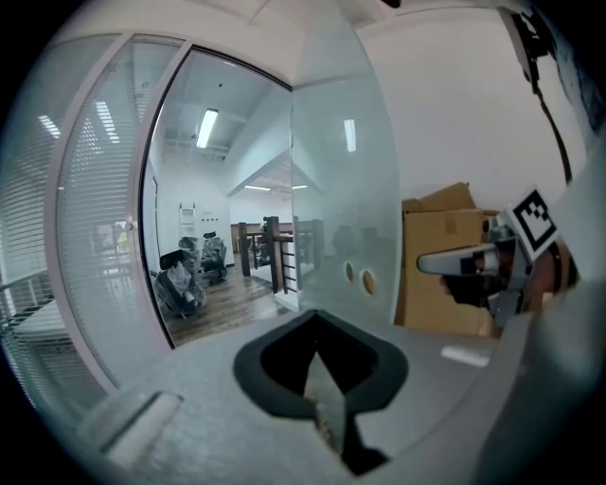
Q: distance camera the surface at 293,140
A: Roughly 91 cm from the viewpoint.
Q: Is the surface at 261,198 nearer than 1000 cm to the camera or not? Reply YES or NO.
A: YES
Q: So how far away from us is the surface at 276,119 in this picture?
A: 170 cm or so.
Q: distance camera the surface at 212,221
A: The depth is 325 cm.
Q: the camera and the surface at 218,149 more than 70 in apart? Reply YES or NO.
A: YES
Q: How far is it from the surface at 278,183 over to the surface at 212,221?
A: It's about 216 cm.
